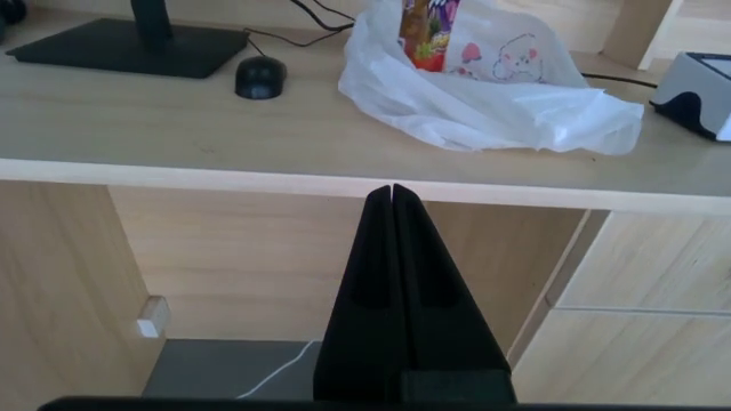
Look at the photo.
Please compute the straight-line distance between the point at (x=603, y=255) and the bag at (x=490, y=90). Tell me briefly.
Around 20.5 centimetres.
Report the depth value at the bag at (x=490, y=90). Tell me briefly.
27.4 centimetres.
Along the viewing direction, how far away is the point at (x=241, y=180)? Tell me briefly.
Somewhere near 28.2 centimetres.
